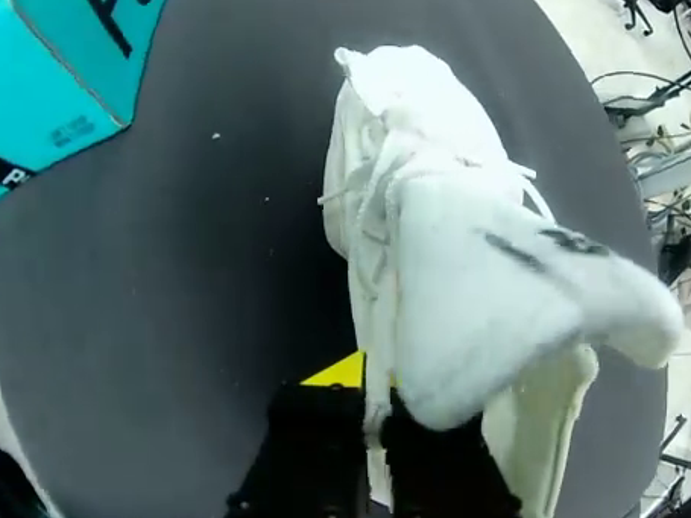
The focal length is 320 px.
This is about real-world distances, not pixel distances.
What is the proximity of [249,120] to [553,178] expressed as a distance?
0.749 ft

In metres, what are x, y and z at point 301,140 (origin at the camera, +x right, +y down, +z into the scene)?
(-0.029, -0.076, 0.196)

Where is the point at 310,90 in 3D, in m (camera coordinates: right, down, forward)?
(-0.026, -0.117, 0.201)

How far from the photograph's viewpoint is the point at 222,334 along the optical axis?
0.183 metres

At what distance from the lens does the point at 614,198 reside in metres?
0.206

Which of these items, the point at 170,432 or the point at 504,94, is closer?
the point at 170,432

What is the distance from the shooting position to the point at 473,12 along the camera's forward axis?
22.0cm

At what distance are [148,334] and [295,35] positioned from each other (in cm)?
24.4

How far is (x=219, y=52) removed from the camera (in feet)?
0.663

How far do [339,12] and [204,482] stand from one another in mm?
378

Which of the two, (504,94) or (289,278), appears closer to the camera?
(289,278)

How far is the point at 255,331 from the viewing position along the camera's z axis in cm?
18.4

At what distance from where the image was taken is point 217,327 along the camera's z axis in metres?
0.183

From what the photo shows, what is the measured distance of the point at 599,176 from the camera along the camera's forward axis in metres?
0.207

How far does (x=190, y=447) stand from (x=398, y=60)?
0.268 m

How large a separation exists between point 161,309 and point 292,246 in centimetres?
9.7

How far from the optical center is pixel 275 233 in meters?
0.190

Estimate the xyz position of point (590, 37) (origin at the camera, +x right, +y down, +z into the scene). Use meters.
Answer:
(1.383, -1.265, 1.088)

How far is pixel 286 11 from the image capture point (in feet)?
0.686

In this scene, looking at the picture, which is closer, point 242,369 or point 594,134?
point 242,369

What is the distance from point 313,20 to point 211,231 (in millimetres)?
187
